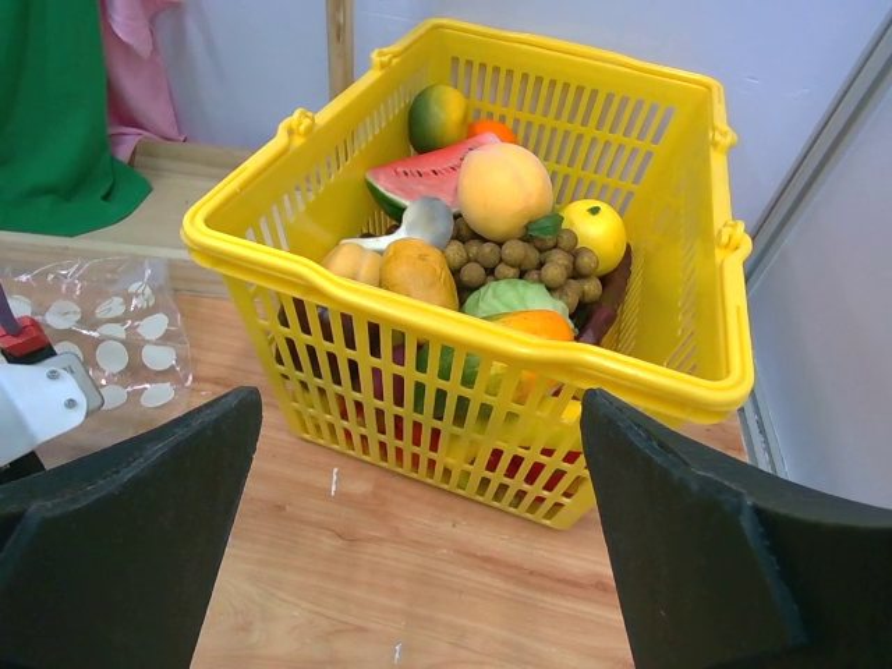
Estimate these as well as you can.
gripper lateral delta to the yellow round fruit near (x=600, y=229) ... 16.3 cm right
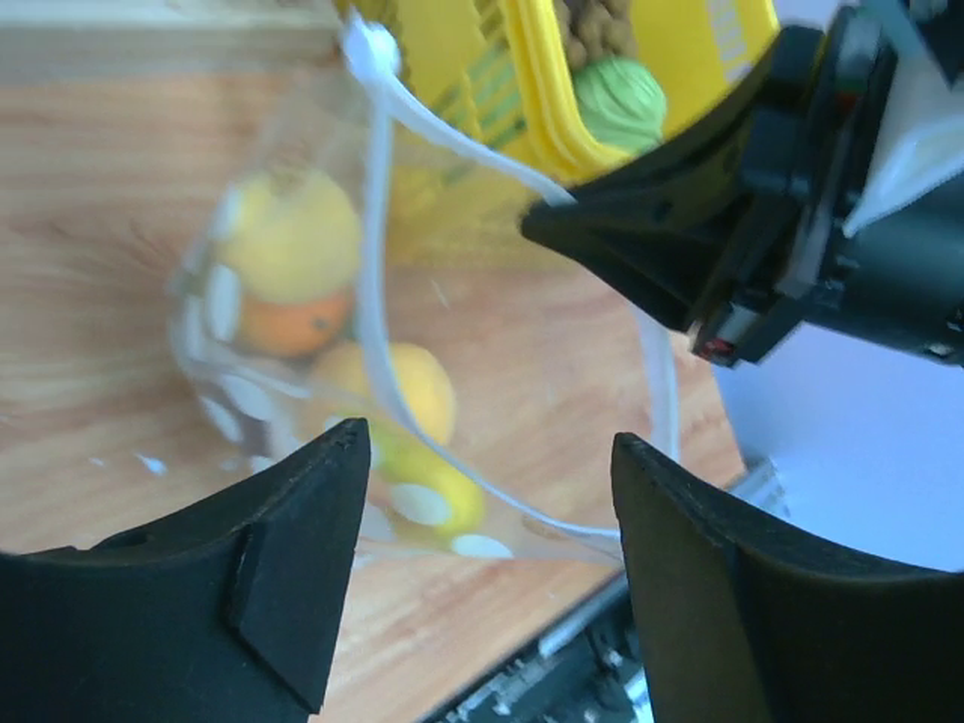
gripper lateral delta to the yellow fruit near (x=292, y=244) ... 8.1 cm left
